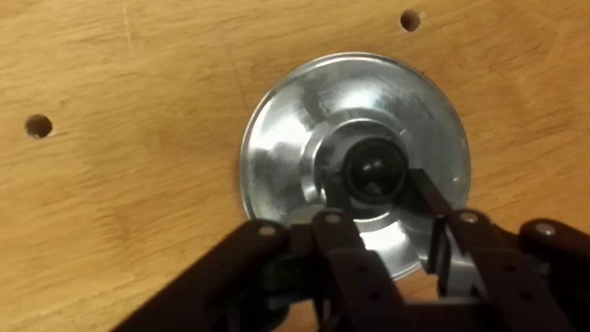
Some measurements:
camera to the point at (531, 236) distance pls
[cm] Roughly 12 cm.
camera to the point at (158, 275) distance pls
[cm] Roughly 18 cm.
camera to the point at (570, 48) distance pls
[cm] Roughly 21 cm.
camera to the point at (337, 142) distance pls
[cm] Roughly 18 cm.
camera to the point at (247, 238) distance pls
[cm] Roughly 12 cm.
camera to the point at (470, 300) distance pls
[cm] Roughly 10 cm.
